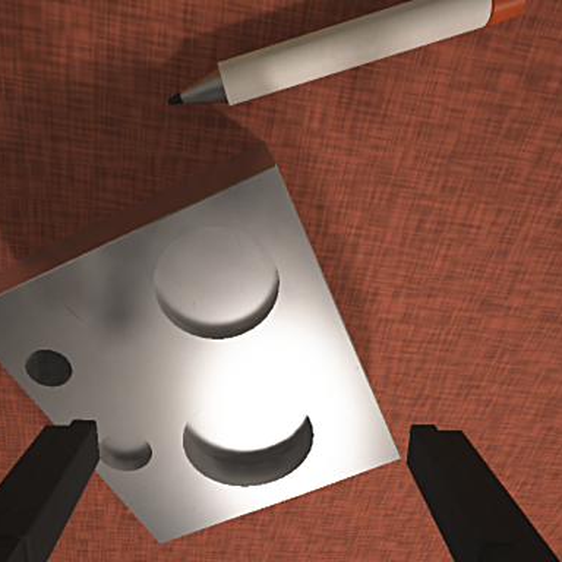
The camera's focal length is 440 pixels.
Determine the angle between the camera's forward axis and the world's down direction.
26°
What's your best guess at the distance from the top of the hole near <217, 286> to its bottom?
4 millimetres
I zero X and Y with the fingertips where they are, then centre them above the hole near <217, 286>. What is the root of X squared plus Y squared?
33 millimetres
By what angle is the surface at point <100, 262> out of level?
0°
